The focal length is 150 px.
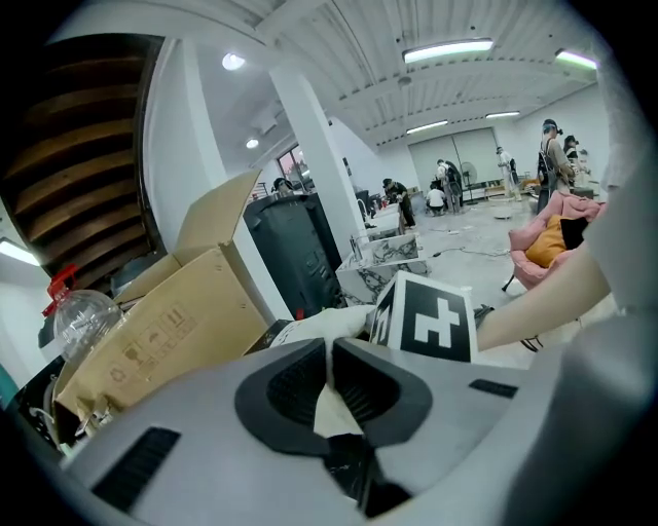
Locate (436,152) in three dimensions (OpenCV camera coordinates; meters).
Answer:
(3.617, -3.705, 3.917)

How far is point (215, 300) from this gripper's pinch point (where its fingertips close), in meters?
0.338

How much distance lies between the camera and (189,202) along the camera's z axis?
2.165ft

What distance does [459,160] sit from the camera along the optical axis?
3678 mm

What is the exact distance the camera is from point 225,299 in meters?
0.333

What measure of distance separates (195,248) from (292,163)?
6774mm

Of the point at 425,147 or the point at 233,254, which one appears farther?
the point at 425,147

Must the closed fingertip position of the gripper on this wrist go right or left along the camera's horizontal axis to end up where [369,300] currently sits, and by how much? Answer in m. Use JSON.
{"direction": "right", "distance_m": 0.219}

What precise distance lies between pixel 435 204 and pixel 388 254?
3856 millimetres

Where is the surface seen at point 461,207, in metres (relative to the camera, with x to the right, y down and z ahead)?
(4.026, -1.699, 3.711)

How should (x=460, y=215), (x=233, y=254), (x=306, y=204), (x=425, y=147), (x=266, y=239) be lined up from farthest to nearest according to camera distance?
(x=425, y=147)
(x=460, y=215)
(x=306, y=204)
(x=266, y=239)
(x=233, y=254)

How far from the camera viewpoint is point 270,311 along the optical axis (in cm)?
71.7

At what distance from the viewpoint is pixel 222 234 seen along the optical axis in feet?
1.165

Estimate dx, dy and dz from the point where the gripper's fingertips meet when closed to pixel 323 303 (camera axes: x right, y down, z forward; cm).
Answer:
(-4.4, 24.0, 97.9)

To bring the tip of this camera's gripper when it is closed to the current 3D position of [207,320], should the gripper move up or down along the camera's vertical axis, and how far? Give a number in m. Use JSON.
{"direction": "down", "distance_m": 0.077}

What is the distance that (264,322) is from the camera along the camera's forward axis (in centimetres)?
44.9

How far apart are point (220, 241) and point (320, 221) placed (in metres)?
1.174

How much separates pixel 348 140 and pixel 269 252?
578.9 centimetres

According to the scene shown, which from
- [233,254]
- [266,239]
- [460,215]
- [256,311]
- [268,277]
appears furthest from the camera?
[460,215]

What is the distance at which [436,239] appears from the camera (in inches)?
98.94

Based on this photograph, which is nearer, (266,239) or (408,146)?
(266,239)

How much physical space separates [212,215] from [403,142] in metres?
6.171

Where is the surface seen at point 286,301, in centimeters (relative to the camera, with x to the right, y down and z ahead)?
(-27.9, 25.8, 99.4)

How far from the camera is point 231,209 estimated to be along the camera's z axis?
0.381m

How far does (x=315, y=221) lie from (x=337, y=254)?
386 millimetres

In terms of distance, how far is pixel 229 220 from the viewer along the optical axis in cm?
36.3
